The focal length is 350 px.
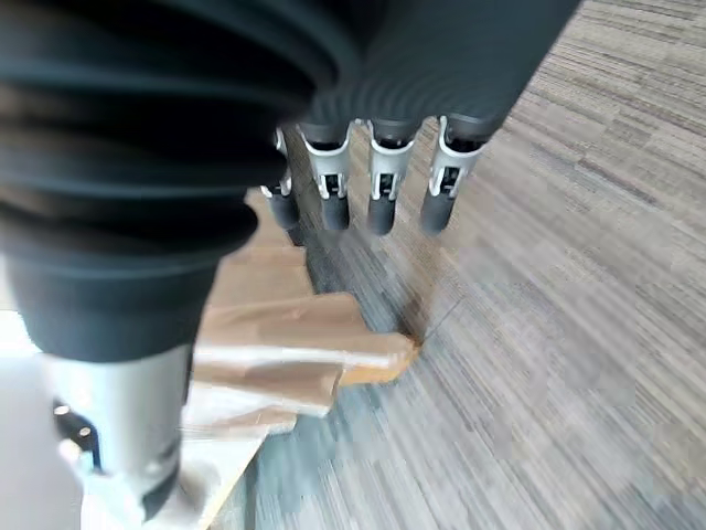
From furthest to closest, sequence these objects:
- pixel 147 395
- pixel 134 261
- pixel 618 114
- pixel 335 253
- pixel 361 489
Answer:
1. pixel 335 253
2. pixel 361 489
3. pixel 618 114
4. pixel 147 395
5. pixel 134 261

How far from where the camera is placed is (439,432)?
2.253 feet

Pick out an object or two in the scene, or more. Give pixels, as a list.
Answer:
- bed skirt [280, 343]

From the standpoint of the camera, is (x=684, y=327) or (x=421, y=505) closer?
(x=684, y=327)

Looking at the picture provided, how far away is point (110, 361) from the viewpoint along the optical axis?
0.08m

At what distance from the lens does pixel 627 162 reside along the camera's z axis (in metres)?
0.49

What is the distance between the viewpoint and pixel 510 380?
592 millimetres

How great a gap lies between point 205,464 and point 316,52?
816mm

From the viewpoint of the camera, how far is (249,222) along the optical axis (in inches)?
3.09

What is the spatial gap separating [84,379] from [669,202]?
0.63 metres

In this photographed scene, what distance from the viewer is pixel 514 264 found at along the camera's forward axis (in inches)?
23.79

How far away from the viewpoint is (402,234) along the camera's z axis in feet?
2.65

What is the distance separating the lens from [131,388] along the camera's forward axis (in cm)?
8.6

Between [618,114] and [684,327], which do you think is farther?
[618,114]

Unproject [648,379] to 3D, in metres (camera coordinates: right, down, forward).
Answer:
(0.410, 0.128, 0.456)

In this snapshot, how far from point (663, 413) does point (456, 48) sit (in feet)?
1.91

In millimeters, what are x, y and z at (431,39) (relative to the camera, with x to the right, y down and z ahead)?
(18, -46, 67)

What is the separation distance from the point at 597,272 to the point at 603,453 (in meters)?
0.25
